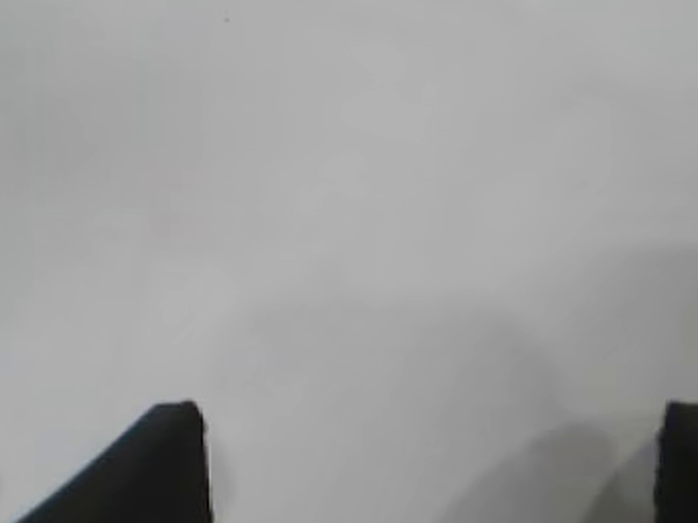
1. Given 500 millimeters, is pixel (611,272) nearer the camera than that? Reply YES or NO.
YES
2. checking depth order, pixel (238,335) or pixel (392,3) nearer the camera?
Pixel (238,335)
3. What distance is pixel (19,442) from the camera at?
253 millimeters
